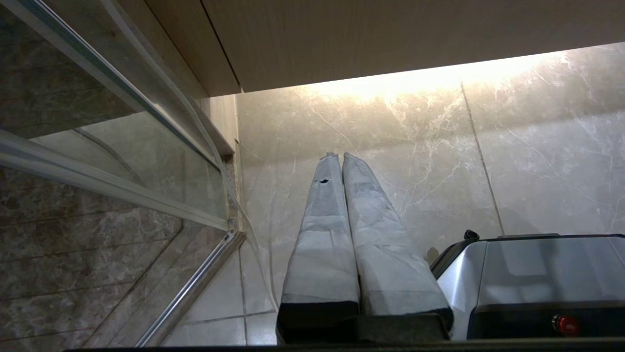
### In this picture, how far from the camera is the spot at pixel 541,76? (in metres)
approx. 0.762 metres

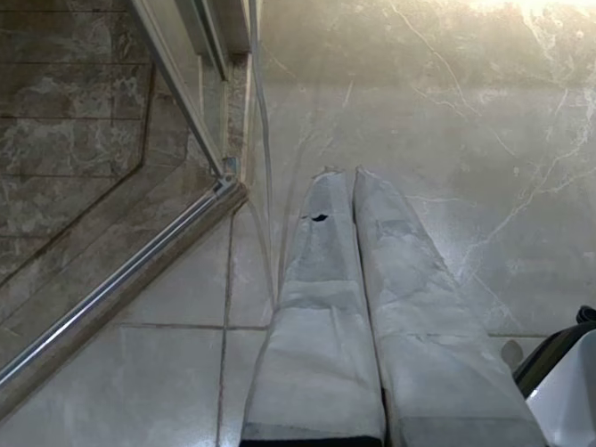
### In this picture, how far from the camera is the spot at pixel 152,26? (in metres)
approx. 0.369 metres

